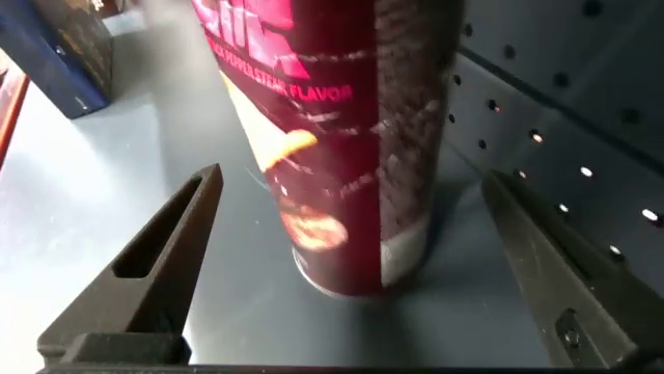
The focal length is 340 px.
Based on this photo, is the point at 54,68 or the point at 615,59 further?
the point at 54,68

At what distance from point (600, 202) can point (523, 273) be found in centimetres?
6.7

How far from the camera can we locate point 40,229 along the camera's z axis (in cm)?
23.7

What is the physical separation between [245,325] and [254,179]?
100mm

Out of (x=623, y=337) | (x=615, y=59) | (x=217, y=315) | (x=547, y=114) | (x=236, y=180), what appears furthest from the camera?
(x=236, y=180)

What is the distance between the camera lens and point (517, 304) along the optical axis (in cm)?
16.1

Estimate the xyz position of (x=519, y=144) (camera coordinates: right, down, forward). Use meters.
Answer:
(0.087, -0.018, 0.158)

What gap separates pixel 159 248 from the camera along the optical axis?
3.41 inches

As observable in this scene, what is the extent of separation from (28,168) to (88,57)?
0.107 m

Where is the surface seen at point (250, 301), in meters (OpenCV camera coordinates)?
(-0.042, 0.062, 0.179)

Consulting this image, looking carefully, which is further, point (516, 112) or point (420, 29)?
point (516, 112)

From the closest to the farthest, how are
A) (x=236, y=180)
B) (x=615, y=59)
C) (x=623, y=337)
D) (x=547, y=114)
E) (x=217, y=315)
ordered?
(x=623, y=337) → (x=615, y=59) → (x=547, y=114) → (x=217, y=315) → (x=236, y=180)

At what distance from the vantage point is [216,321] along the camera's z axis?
175mm

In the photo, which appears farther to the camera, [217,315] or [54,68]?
[54,68]

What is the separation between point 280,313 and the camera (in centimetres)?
17.3

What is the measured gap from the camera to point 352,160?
0.093 meters

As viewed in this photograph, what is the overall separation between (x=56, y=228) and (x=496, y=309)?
0.281 metres

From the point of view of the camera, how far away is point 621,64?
105 mm

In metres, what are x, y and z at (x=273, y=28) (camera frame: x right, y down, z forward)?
(-0.011, -0.031, 0.068)

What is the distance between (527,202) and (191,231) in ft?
0.315

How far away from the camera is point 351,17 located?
0.065 m

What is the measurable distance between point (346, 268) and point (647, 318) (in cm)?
9.2

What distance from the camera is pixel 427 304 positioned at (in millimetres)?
167
